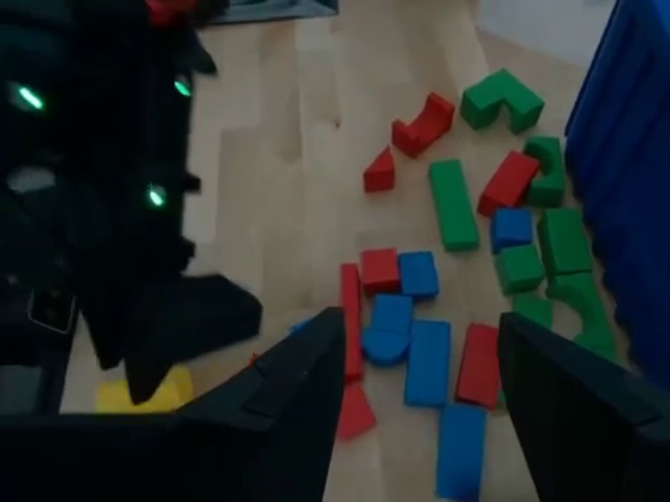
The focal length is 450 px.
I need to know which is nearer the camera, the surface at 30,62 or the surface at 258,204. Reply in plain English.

In the depth comparison of the surface at 30,62 and the surface at 258,204, the closer one is the surface at 30,62.

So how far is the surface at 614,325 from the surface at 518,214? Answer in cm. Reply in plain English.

The actual distance between the surface at 614,325 and the surface at 518,214 is close to 12.1 cm.

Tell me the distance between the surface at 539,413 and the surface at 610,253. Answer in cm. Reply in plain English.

The Euclidean distance from the surface at 539,413 to the surface at 610,253 measures 32.7 cm.

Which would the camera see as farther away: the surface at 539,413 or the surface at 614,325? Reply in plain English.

In terms of distance to the camera, between the surface at 539,413 and the surface at 614,325 the larger belongs to the surface at 614,325.

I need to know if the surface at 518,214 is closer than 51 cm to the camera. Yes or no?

yes

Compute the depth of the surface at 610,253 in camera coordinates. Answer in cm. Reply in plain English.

The distance between the lens and the surface at 610,253 is 34.7 cm.

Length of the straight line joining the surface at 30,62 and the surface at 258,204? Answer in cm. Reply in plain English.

The actual distance between the surface at 30,62 and the surface at 258,204 is close to 27.6 cm.

